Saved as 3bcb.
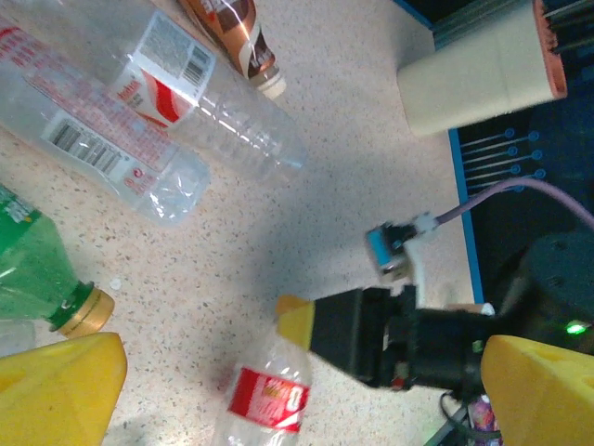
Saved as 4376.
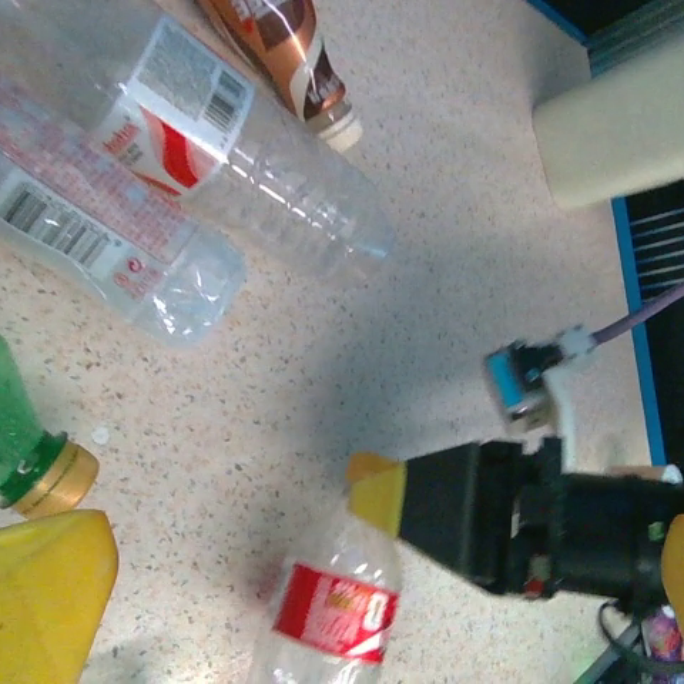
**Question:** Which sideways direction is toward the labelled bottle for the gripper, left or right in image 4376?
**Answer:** left

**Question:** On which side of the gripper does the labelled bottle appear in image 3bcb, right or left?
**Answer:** left

